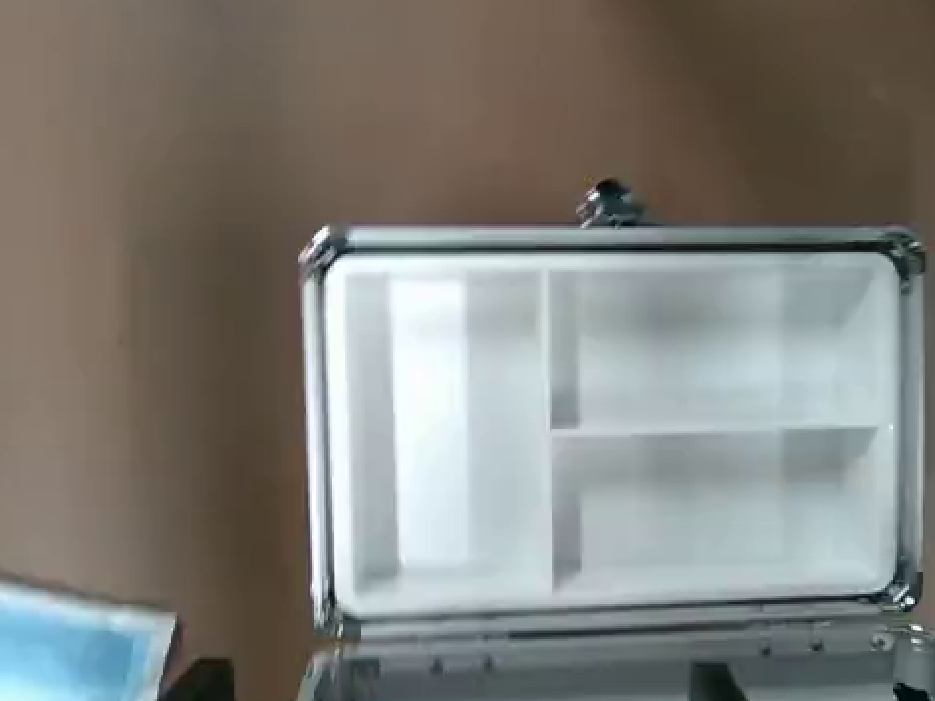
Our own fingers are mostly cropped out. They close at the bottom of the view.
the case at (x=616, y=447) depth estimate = 0.344 meters
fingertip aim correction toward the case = 0.053 meters right, 0.016 meters up
